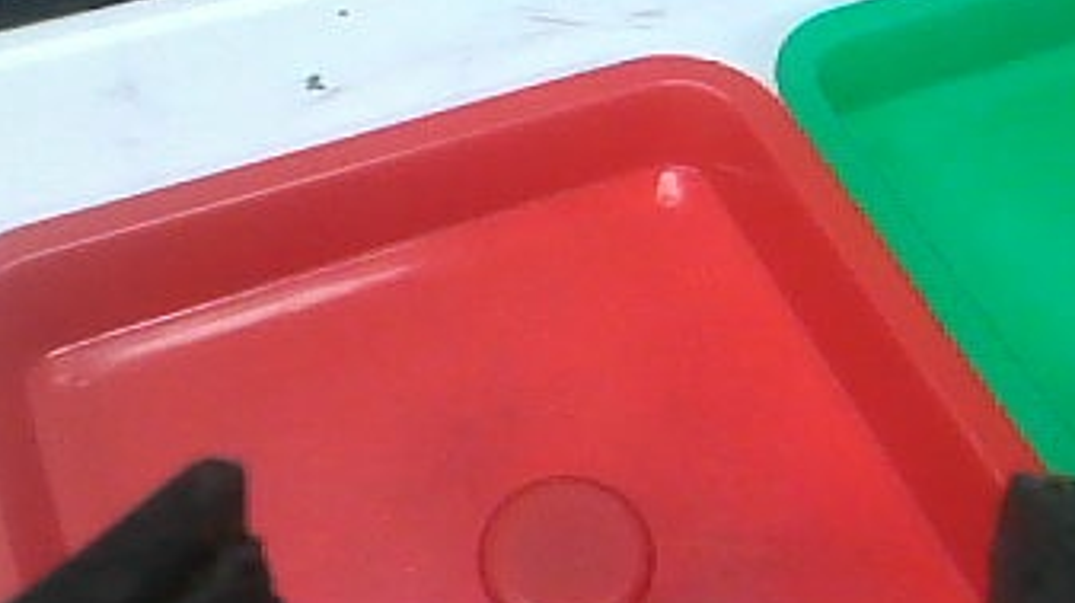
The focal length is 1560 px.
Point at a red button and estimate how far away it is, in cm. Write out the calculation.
Pixel: (569, 553)
Edges: (480, 559), (652, 559)
Apparent span = 652 - 480 = 172 px
Real span ≈ 3.7 cm
Depth = focal length × real span / apparent span = 1560 × 3.7 / 172 = 33.6 cm
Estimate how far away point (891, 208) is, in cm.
47.6
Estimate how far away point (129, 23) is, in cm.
54.6
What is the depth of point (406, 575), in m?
0.413
